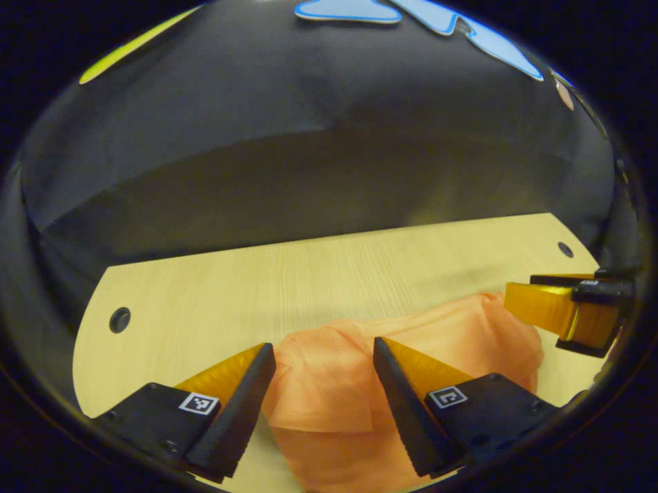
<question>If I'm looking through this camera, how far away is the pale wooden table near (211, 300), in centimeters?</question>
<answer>26.9</answer>
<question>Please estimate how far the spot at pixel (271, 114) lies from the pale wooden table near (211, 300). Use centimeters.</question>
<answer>28.1</answer>
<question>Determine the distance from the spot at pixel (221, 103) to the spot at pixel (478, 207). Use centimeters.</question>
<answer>41.8</answer>
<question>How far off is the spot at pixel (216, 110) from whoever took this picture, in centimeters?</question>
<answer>16.8</answer>
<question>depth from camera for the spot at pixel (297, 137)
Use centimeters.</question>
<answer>21.2</answer>
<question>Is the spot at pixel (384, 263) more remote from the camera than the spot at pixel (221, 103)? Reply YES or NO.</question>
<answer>YES</answer>
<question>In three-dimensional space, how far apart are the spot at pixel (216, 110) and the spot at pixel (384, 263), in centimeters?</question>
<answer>30.0</answer>
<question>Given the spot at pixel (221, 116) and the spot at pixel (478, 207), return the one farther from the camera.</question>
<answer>spot at pixel (478, 207)</answer>
